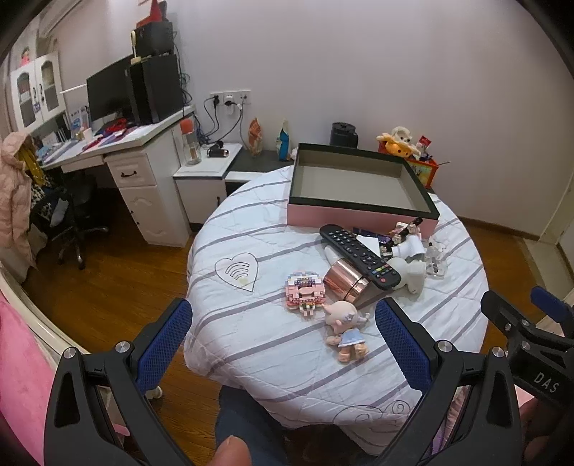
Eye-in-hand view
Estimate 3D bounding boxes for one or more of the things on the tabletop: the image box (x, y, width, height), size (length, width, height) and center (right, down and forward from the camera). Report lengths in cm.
- plush doll: [323, 301, 47, 62]; [6.8, 4.6, 5.0]; [7.1, 11.0, 22.9] cm
- pink building block toy: [285, 272, 40, 45]; [5.6, 5.3, 2.2]; [2.4, 7.7, 28.0] cm

